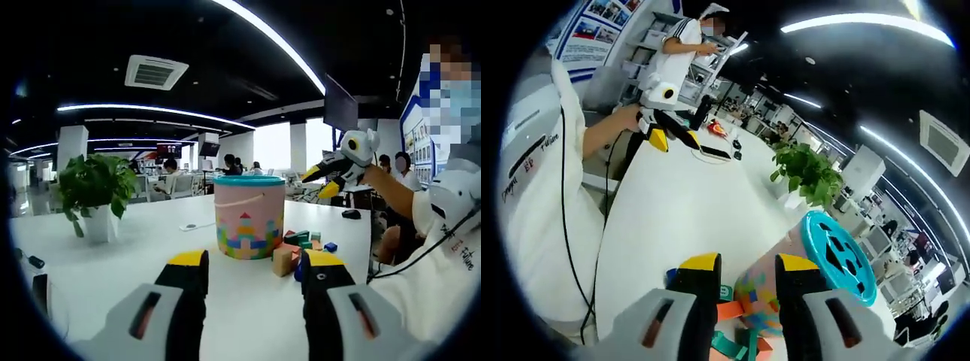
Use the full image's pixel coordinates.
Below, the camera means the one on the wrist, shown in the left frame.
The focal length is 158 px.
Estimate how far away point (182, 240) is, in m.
0.46
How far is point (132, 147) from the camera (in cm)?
506.3
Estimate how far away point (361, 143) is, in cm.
26.5
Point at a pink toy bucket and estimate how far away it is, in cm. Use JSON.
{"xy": [249, 218], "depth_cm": 36.0}
